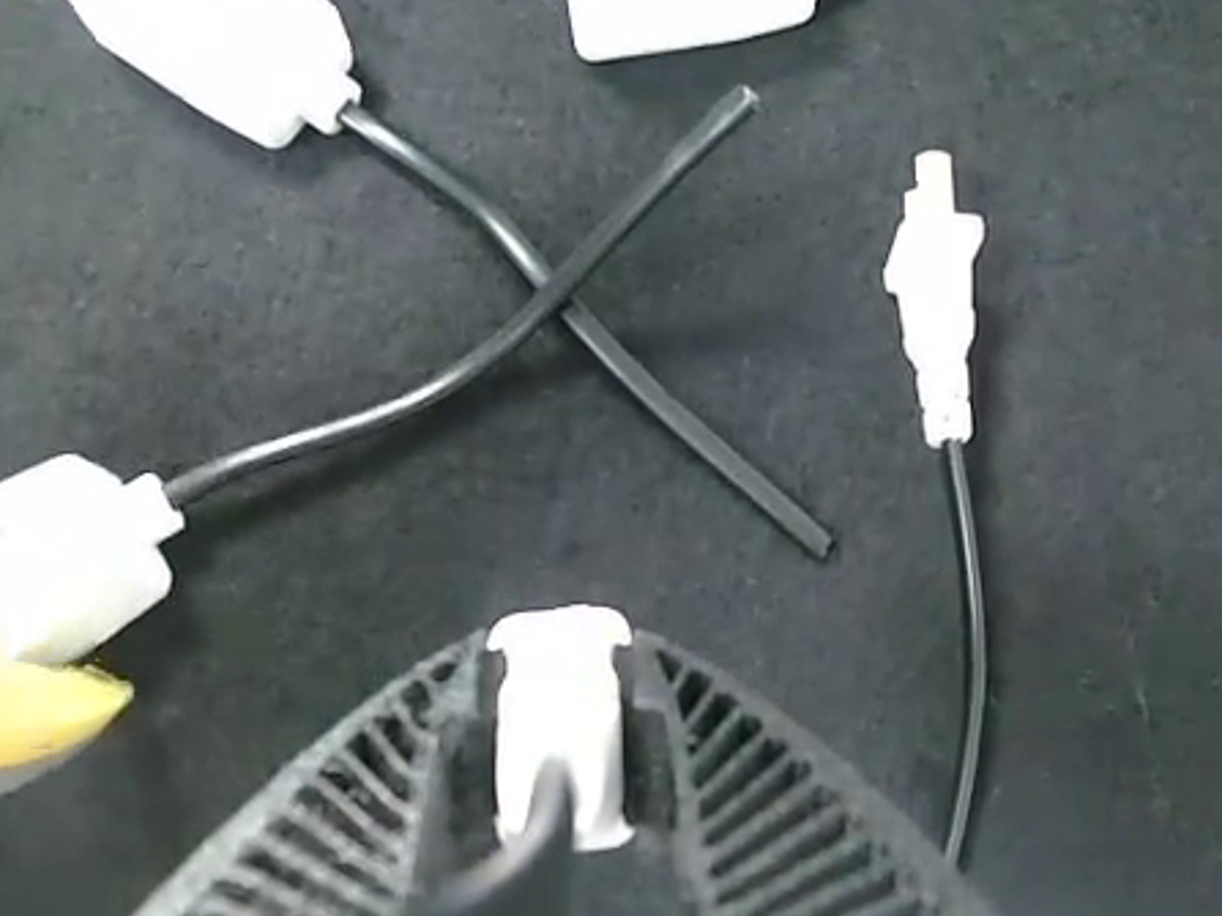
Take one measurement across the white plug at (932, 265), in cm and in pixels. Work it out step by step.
Real size ≈ 5.0 cm
Endpoints: (924, 424), (939, 151)
Apparent size = √((939 - 924)² + (424 - 151)²) = 273 px
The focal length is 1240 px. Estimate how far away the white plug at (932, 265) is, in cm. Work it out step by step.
Distance from the camera = focal length × real size / apparent size = 1240 × 5.0 / 273 = 22.7 cm
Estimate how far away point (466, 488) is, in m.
0.23
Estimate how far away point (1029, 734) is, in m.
0.21
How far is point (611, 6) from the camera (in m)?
0.24
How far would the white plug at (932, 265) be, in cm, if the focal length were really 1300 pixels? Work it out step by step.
Distance from the camera = focal length × real size / apparent size = 1300 × 5.0 / 273 = 23.8 cm
